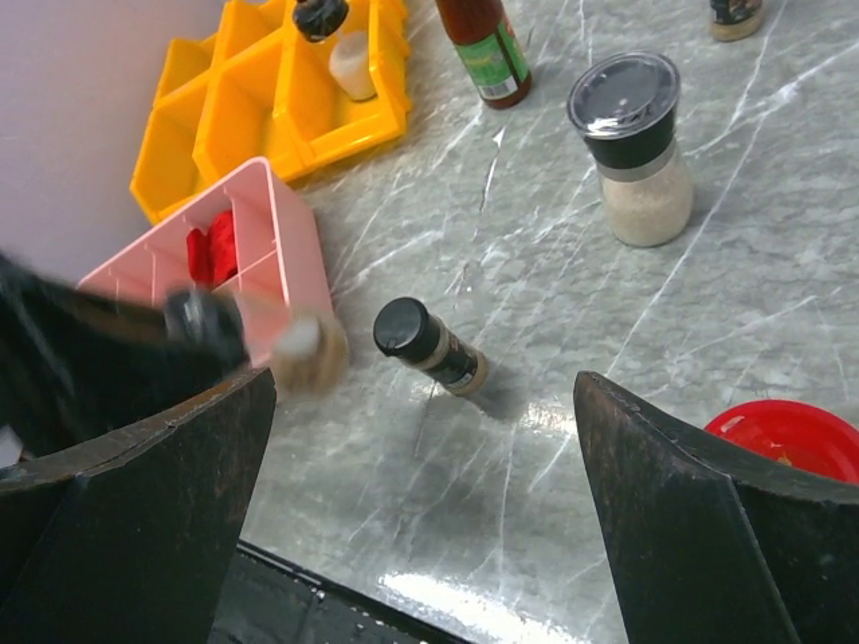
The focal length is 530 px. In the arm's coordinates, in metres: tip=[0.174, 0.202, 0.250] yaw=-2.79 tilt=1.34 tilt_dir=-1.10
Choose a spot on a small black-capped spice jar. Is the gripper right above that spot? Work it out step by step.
Small black-capped spice jar: at (410, 334)
Going straight down, the gripper lands at: (607, 485)
Error right in the image ≈ -0.089 m
Error up in the image ≈ 0.085 m
Image right, in the arm's axes = (cos(yaw), sin(yaw)) = (cos(-2.79), sin(-2.79)) = (-0.939, -0.344)
Image up, in the arm's axes = (-sin(yaw), cos(yaw)) = (0.344, -0.939)
Move = error right × image right + error up × image up = -0.089 × (-0.939, -0.344) + 0.085 × (0.344, -0.939) = (0.113, -0.049) m
New position = tip + move = (0.174, 0.202) + (0.113, -0.049) = (0.287, 0.153) m
Length of the move = √(0.113² + (-0.049)²) = 0.123 m
Lined up (within 0.02 m)? 0.123 ≥ 0.02, so no
